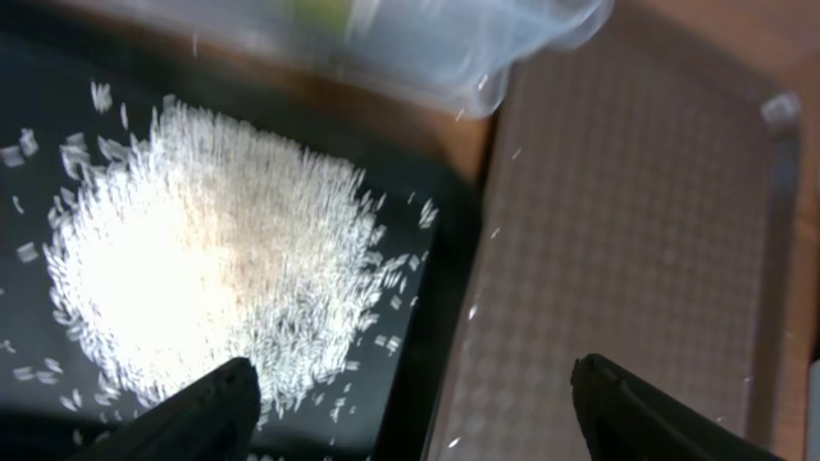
The gripper's vertical error to the black tray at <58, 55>, expressed in its own frame, is 2.4 inches up.
In this image, the depth of the black tray is roughly 7.6 inches.
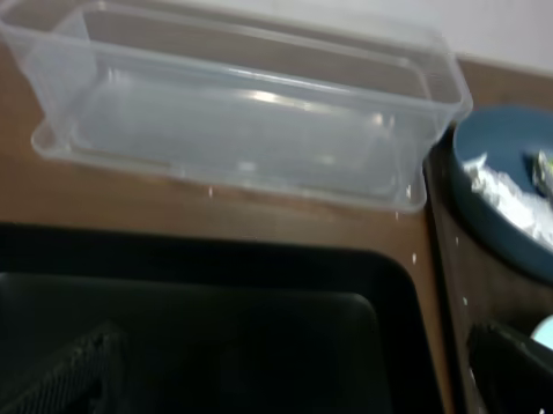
In this image, the depth of the black tray at <274, 330> is roughly 9.3 inches.
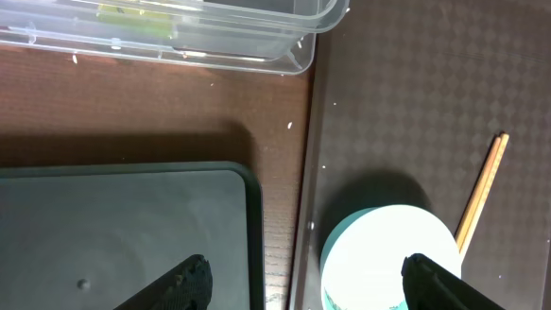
In this image, the depth of the black tray at <452, 66> is roughly 11.6 inches.
